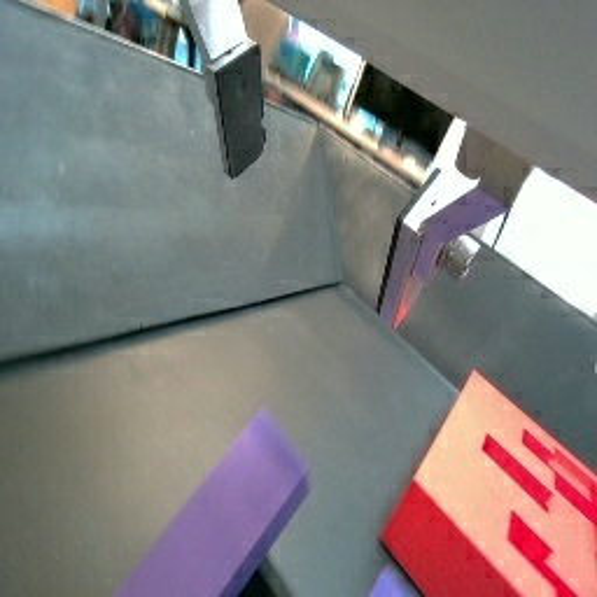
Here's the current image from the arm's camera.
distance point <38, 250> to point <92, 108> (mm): 109
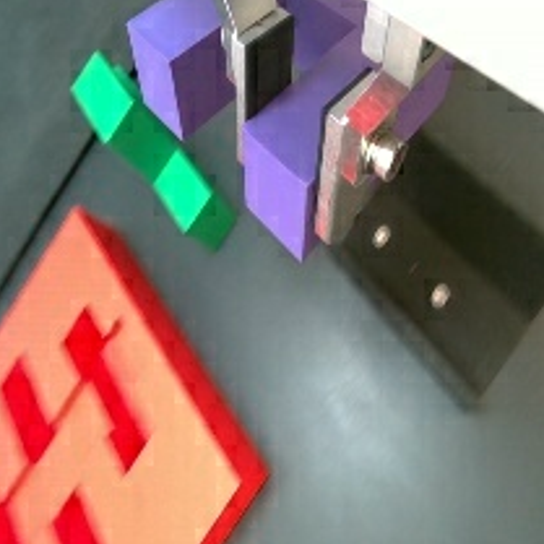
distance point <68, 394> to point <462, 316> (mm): 292
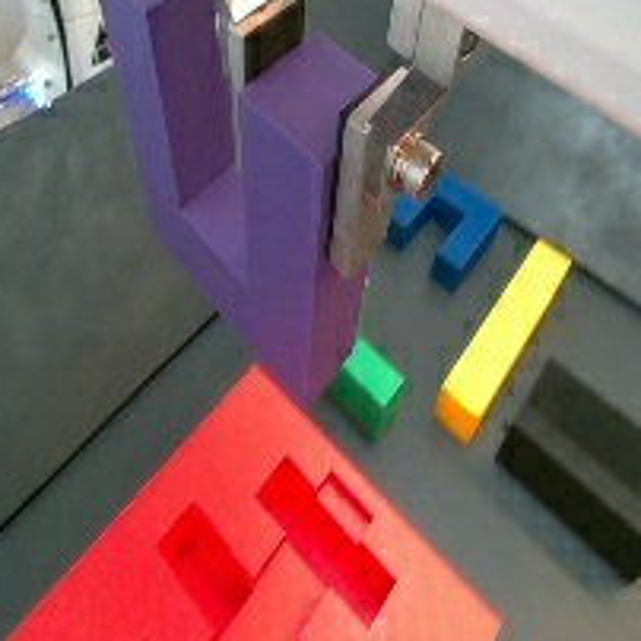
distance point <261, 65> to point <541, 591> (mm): 397
